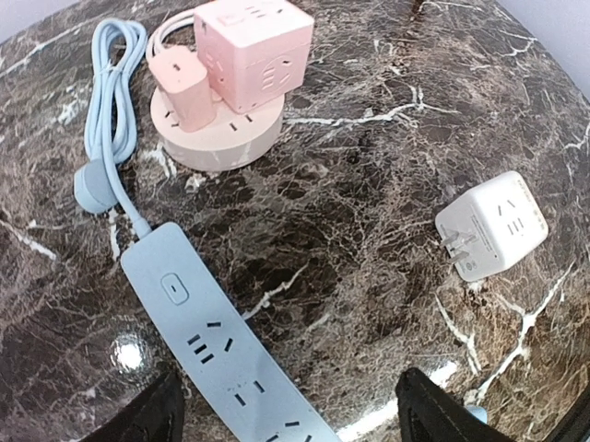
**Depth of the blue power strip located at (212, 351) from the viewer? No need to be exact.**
6 in

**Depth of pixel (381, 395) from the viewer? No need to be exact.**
7 in

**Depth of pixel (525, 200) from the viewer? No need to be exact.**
7 in

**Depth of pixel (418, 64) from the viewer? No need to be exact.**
11 in

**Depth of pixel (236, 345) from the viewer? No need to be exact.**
6 in

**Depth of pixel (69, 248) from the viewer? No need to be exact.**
8 in

